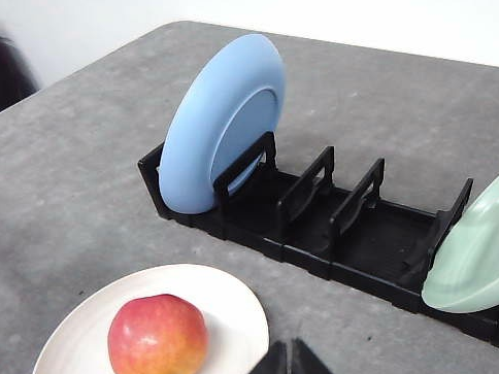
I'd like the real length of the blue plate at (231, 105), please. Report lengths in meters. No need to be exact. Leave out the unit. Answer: 0.18
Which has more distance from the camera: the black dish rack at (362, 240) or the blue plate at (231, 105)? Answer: black dish rack
